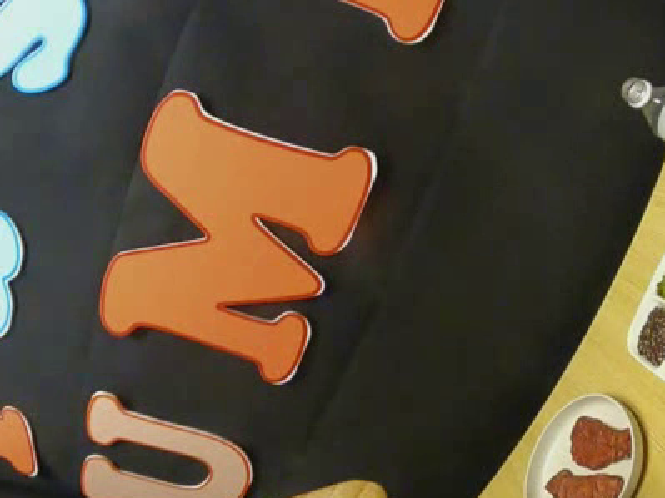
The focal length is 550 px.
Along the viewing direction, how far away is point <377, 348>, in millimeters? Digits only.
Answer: 738
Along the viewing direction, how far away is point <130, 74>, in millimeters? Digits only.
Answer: 632
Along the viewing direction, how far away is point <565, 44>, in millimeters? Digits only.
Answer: 629
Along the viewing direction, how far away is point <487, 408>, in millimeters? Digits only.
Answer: 773
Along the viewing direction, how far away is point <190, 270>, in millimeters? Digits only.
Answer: 698
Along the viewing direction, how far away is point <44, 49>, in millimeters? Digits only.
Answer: 617
